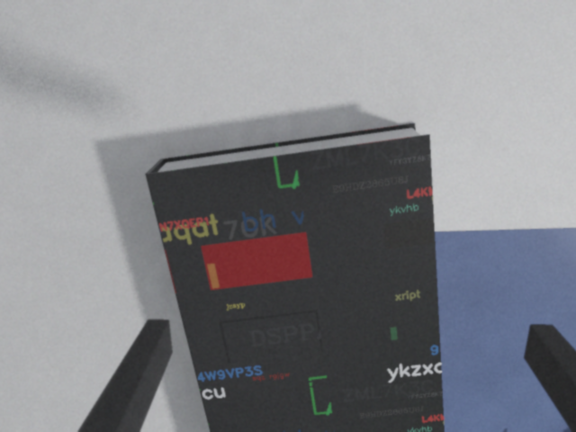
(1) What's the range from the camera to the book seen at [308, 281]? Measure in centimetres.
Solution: 22.3 cm
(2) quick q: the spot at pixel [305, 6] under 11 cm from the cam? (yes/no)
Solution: No
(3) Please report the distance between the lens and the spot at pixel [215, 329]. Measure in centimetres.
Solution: 23.3 cm
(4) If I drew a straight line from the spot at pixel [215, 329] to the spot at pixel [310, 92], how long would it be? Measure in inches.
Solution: 4.6 in
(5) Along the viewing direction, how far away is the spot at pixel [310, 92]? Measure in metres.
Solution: 0.222 m
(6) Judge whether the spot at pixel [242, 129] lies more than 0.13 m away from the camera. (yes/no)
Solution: Yes
